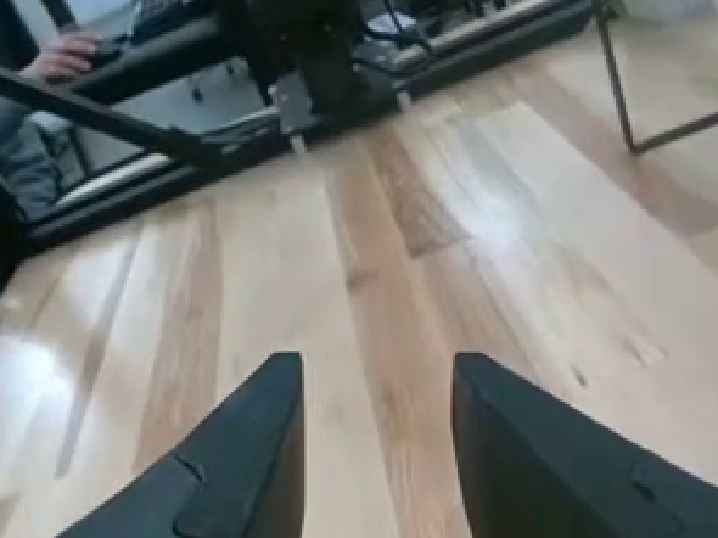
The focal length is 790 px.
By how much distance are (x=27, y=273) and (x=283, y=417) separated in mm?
718

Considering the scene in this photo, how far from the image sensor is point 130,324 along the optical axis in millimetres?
562

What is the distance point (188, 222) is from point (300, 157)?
12.2 centimetres

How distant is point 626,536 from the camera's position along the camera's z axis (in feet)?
0.205

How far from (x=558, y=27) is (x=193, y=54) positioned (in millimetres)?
675

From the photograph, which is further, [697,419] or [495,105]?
[495,105]

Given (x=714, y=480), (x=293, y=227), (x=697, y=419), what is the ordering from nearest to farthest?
(x=714, y=480), (x=697, y=419), (x=293, y=227)

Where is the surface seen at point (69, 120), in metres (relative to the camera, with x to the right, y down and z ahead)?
(-0.275, -0.141, 0.724)

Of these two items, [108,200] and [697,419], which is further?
[108,200]

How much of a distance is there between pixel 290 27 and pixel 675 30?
0.325 m

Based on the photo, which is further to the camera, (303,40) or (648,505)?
(303,40)

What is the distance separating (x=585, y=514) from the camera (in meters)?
0.068

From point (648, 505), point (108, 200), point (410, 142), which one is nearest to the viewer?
point (648, 505)

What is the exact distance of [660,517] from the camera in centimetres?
6.5

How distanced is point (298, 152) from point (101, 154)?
0.241 m

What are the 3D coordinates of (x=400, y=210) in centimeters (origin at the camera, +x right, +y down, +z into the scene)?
(2.8, -4.2, 56.2)

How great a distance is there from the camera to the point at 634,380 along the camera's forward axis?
13.61 inches

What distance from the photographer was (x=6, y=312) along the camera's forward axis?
0.668 metres

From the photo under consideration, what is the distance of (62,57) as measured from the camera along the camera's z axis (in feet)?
4.033

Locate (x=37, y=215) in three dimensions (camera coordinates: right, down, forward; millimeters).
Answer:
(-335, -56, 796)

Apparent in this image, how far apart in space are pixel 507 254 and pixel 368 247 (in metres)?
0.105

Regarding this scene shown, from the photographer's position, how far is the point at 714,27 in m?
0.630

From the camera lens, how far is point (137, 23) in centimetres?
128.8
